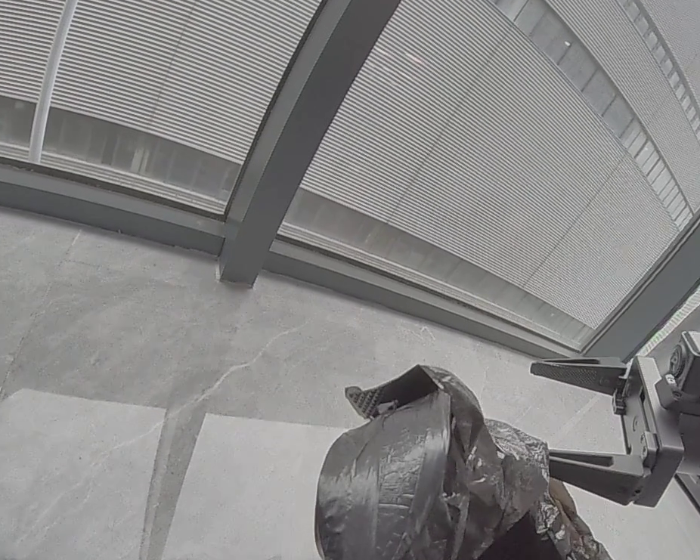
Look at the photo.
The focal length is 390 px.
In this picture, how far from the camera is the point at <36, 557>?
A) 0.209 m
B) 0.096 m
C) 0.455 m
A

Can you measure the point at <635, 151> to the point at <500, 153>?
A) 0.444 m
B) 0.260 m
A

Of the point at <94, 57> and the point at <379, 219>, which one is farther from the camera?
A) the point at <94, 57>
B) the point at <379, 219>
B

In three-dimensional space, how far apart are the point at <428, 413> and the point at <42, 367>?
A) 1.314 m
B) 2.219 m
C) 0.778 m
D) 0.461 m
D

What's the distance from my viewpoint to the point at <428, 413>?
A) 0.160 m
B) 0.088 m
B

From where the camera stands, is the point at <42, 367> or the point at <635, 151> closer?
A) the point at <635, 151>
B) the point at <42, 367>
B

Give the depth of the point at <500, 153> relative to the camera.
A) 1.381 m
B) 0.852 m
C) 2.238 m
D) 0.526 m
B

